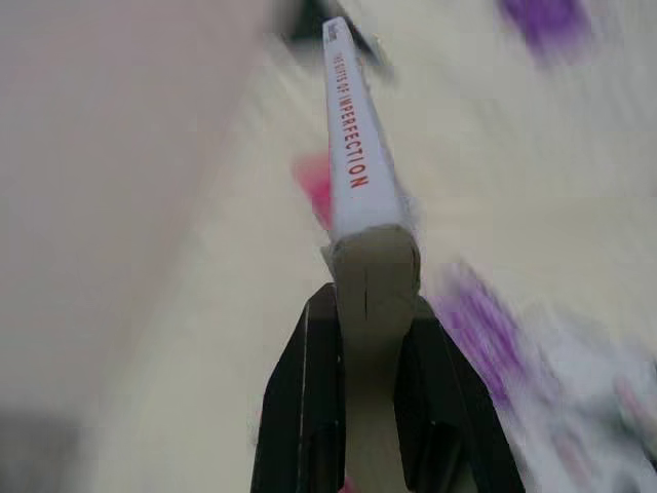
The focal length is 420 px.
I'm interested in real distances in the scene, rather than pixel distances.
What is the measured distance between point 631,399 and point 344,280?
9.02 inches

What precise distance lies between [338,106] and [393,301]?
0.069 m

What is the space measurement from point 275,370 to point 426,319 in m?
0.030

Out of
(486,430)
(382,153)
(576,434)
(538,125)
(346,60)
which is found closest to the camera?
(486,430)

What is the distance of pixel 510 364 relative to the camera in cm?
22.3

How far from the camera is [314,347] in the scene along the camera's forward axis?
73mm

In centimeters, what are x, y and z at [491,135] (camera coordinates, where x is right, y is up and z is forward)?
(12.6, 8.1, 32.6)

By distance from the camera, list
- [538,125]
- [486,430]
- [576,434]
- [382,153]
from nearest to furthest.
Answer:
1. [486,430]
2. [382,153]
3. [576,434]
4. [538,125]

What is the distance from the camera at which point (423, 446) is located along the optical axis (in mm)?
67

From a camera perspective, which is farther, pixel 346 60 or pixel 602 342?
pixel 602 342

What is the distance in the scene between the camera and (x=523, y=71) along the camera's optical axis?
0.361 m

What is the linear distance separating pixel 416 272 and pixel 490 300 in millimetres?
195

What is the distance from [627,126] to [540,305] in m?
0.197

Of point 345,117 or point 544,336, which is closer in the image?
point 345,117

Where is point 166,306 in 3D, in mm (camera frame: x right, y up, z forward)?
(-114, -47, 292)

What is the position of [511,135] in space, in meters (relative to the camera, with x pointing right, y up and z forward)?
(0.143, 0.082, 0.327)

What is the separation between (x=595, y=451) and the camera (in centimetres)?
20.1

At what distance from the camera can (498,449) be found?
0.062m

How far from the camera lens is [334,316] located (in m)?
0.081

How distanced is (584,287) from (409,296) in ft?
0.786

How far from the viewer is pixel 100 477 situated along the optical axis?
25.3 centimetres

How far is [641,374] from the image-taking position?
227mm
